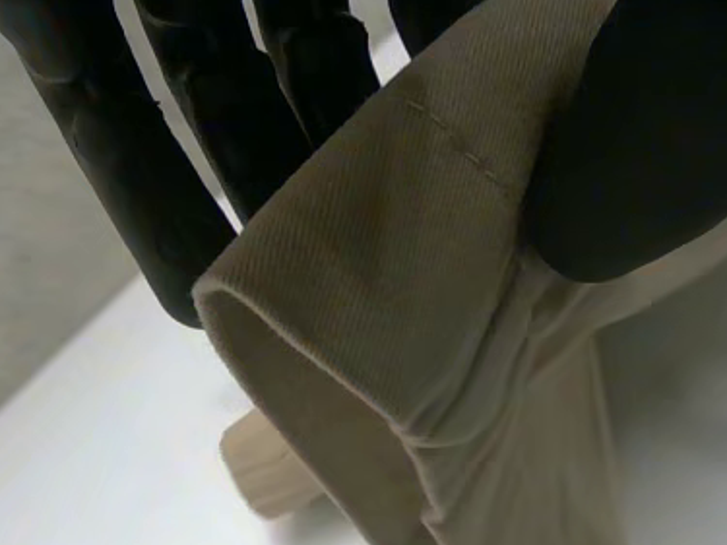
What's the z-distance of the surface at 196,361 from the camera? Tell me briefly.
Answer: I'd estimate 65.2 cm.
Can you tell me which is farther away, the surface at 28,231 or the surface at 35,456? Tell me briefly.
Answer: the surface at 28,231
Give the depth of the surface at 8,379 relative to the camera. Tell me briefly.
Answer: Somewhere near 84.9 cm.
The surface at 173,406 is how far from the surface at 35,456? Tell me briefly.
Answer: Around 18.0 cm.
